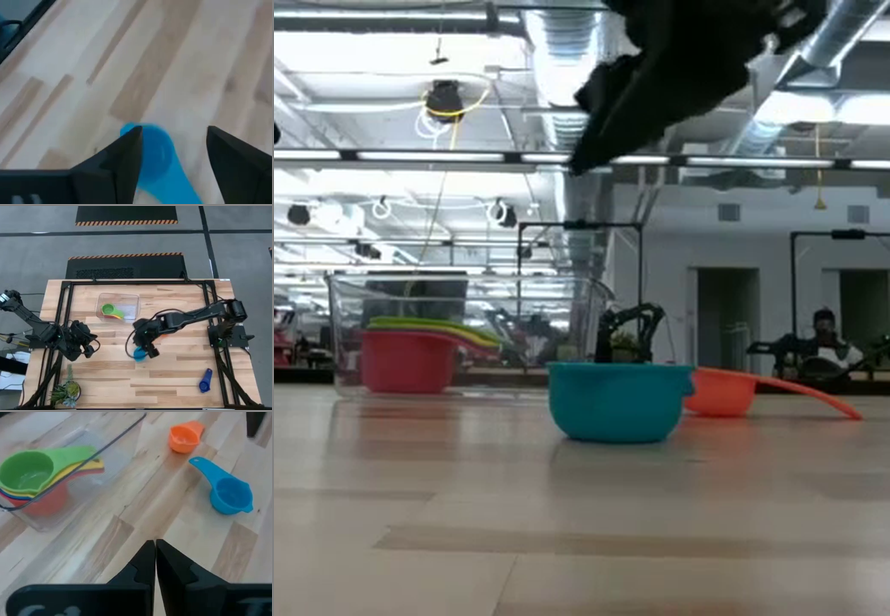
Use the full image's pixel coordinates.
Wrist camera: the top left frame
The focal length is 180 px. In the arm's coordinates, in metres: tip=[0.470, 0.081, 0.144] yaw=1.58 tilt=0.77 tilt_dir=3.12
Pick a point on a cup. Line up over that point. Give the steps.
Cup: at (153, 153)
Where the gripper would land: (165, 158)
Gap right in the picture ≈ -0.013 m
Gap up in the picture ≈ 0.006 m
Picture right, in the arm's axes = (cos(yaw), sin(yaw)) = (cos(1.58), sin(1.58)) = (-0.009, 1.000)
Picture up, in the arm's axes = (-sin(yaw), cos(yaw)) = (-1.000, -0.009)
Move = gap right · picture right + gap up · picture up = -0.013 · (-0.009, 1.000) + 0.006 · (-1.000, -0.009) = (-0.006, -0.013) m
Target = tip + move = (0.470, 0.081) + (-0.006, -0.013) = (0.464, 0.068) m
Length of the move = √((-0.006)² + (-0.013)²) = 0.014 m
Lined up before the move (within 0.02 m)? 0.014 < 0.02, so yes
